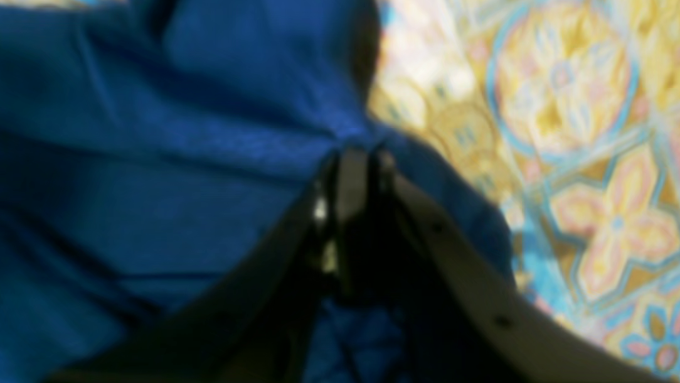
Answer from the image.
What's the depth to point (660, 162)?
~19.0 cm
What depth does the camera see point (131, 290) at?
~17.1 cm
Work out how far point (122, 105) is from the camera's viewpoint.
~15.9 cm
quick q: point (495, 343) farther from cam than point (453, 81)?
no
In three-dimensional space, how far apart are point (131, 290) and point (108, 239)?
~2.7 cm
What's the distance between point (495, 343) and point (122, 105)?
~17.3 cm
